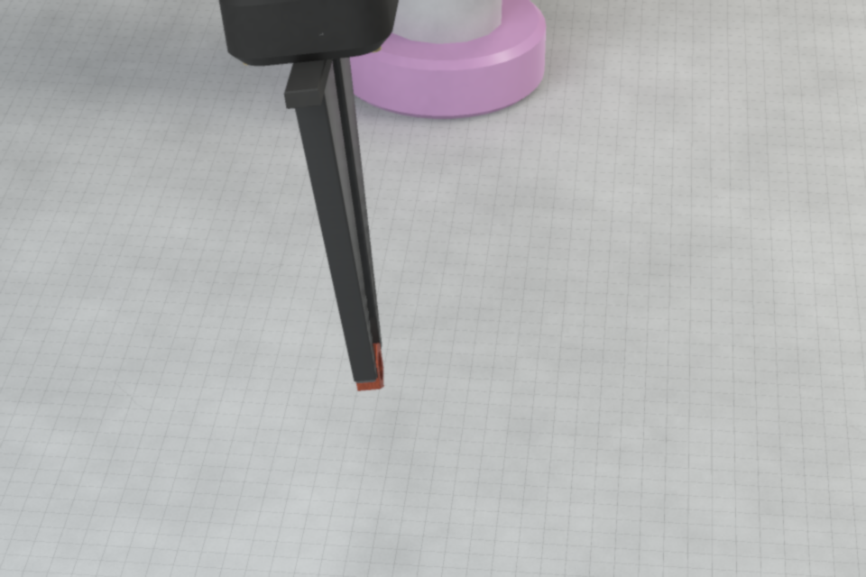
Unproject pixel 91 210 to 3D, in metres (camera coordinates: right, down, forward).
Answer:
(-0.171, -0.039, 1.274)

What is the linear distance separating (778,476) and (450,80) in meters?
0.350

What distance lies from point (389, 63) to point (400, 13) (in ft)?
0.103

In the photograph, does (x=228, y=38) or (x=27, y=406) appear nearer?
(x=228, y=38)

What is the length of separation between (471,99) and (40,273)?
26.4 centimetres

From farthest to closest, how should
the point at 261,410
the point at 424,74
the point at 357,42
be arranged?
the point at 424,74 → the point at 261,410 → the point at 357,42

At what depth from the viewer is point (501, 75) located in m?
1.354

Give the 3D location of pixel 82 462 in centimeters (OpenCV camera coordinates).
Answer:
(-15.1, 7.5, 109.1)

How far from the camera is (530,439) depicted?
1.108 metres

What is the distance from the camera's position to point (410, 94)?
1.351 metres

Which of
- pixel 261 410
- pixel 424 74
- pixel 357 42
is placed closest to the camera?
pixel 357 42

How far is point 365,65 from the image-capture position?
1.358 m

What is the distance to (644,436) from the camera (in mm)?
1111

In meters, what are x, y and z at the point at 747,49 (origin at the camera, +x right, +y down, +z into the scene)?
(0.178, -0.135, 1.436)

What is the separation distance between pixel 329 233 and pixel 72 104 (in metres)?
0.546

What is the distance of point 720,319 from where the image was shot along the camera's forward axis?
119.3 cm

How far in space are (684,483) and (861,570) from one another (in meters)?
0.089

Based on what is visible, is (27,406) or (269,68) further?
(269,68)

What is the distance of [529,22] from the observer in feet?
4.537

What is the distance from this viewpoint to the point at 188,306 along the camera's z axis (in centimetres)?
119.8

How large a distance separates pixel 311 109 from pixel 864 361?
42.3 cm

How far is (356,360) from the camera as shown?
35.02 inches
